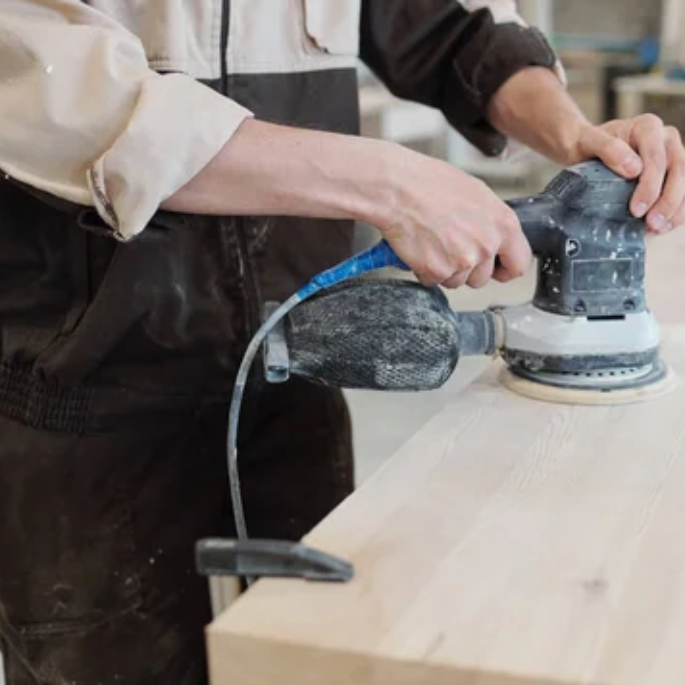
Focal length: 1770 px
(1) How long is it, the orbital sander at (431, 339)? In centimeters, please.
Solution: 38.7 centimeters
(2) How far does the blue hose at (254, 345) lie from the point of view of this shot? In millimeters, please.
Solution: 1419 millimeters
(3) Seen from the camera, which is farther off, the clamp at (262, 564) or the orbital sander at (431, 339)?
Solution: The orbital sander
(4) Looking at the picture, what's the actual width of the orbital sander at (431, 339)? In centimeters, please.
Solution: 17.8 centimeters
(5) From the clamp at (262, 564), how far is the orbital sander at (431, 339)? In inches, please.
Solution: 11.9 inches
